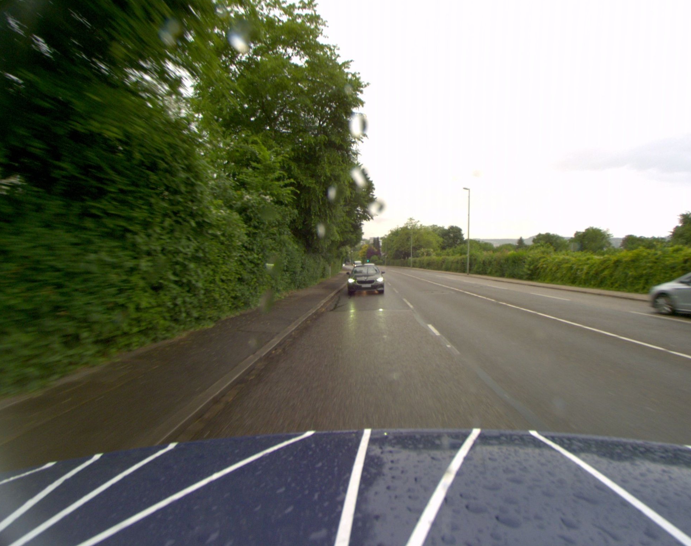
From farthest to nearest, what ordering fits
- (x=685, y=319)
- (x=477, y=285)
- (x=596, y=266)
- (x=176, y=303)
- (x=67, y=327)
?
1. (x=477, y=285)
2. (x=596, y=266)
3. (x=685, y=319)
4. (x=176, y=303)
5. (x=67, y=327)

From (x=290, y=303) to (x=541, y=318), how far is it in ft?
28.7

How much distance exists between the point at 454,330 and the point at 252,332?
15.5 ft

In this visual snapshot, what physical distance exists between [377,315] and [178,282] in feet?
19.6

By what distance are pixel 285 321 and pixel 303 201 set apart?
9.52 m

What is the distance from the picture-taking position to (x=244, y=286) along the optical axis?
9828 mm

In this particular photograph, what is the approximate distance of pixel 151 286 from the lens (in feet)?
18.1

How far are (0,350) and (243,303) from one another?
20.8 feet

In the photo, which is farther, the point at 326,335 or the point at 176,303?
the point at 326,335

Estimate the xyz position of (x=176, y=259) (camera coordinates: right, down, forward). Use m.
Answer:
(-2.97, -0.25, 5.98)

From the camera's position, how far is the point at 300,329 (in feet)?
27.2

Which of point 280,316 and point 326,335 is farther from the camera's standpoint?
point 280,316

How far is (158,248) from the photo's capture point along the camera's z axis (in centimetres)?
560

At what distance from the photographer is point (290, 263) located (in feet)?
50.7

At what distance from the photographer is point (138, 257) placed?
199 inches

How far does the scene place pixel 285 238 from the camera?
13198mm

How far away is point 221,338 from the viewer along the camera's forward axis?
690cm

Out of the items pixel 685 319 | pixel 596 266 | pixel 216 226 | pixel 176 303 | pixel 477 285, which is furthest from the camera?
pixel 477 285

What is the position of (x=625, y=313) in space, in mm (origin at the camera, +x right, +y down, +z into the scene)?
(9035, 1301, 9752)

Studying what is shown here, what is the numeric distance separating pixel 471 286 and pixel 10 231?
2067cm

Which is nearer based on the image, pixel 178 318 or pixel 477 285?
pixel 178 318

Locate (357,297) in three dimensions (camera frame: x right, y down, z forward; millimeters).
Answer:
(675, 1192, 15970)

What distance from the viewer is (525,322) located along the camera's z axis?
838 cm
